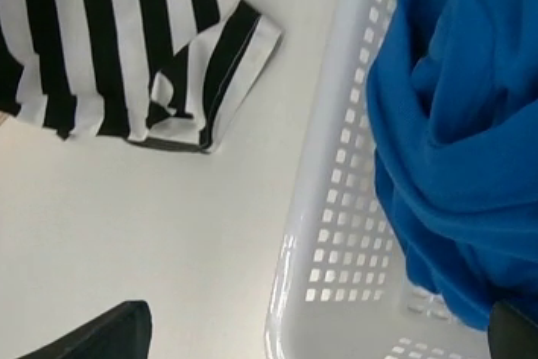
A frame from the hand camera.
Is the basket at (348, 306) right of the gripper or left of it? Answer in a sentence.

To reach the basket at (348, 306), the hand has to go right.

